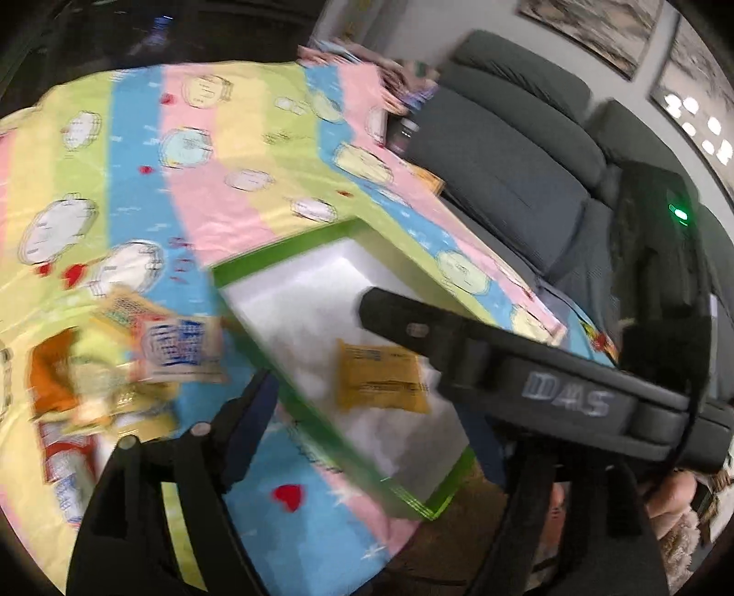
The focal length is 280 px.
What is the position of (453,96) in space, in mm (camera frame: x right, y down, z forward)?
(302, -714, 761)

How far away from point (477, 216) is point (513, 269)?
212 mm

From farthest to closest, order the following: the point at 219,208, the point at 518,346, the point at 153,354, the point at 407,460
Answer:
the point at 219,208
the point at 407,460
the point at 153,354
the point at 518,346

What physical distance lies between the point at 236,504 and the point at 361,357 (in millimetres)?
180

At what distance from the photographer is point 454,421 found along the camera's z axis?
28.5 centimetres

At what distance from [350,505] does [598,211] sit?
3.279 feet

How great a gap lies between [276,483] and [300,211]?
0.392 m

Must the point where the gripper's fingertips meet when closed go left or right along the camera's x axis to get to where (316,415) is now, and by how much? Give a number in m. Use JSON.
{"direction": "left", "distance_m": 0.035}

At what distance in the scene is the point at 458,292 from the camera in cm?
46.3

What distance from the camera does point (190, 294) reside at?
27.6 centimetres

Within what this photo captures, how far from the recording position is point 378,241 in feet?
1.133

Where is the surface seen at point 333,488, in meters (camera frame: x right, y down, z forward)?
(-0.029, 0.162, 0.201)

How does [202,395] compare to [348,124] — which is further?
[348,124]

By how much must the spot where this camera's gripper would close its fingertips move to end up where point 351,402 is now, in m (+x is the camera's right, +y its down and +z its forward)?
(-0.014, 0.056, 0.107)

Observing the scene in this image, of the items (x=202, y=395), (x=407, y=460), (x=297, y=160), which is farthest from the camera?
(x=297, y=160)

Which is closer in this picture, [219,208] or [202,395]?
[202,395]

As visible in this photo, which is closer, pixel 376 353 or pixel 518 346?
pixel 518 346

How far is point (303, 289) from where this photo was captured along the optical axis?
33.7cm

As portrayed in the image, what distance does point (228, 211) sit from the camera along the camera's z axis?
0.382 m

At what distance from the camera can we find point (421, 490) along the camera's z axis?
0.221m

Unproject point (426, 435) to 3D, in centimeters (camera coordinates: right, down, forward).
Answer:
(6.1, 14.1, 26.4)

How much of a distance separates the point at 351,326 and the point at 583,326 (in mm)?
733

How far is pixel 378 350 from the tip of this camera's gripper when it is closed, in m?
0.151

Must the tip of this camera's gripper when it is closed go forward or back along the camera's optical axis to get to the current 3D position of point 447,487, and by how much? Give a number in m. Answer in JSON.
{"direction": "forward", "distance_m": 0.049}

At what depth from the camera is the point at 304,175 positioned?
20.84 inches

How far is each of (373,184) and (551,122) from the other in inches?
27.78

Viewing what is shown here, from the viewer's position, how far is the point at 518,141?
28.01 inches
